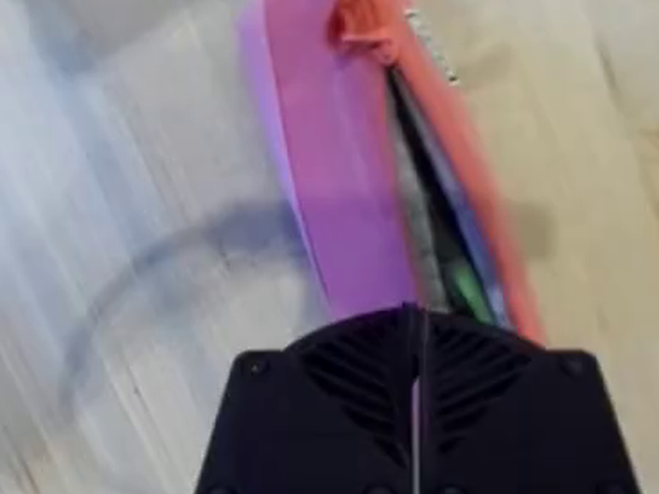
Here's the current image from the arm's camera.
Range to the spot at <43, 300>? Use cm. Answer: around 32.3cm
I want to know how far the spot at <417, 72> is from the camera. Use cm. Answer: around 22.6cm
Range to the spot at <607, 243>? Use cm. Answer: around 32.7cm
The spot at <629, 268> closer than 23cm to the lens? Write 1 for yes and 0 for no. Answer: 0
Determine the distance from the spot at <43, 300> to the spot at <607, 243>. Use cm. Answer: around 27.7cm
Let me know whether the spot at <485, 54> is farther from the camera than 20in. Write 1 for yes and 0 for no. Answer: 0
